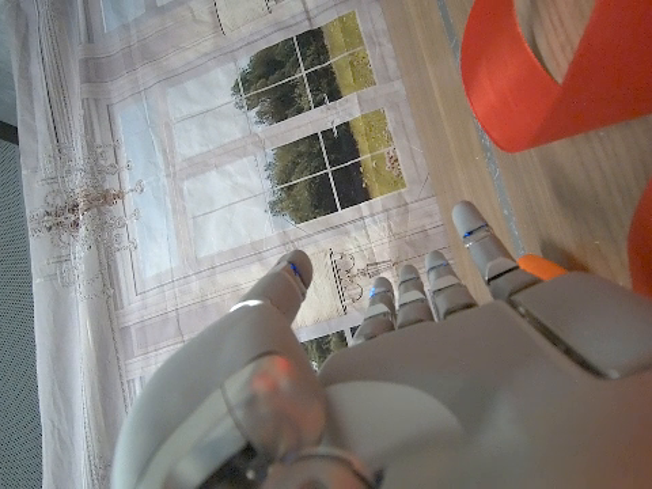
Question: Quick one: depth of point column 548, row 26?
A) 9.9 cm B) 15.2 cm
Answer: B) 15.2 cm

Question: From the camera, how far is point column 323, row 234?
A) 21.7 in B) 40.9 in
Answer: A) 21.7 in

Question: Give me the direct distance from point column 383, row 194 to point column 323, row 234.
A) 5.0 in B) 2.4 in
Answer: A) 5.0 in

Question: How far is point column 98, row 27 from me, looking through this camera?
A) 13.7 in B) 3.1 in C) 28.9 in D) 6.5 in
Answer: C) 28.9 in

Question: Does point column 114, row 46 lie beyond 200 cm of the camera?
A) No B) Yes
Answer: A) No

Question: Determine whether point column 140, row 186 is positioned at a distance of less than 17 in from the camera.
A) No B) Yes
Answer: A) No

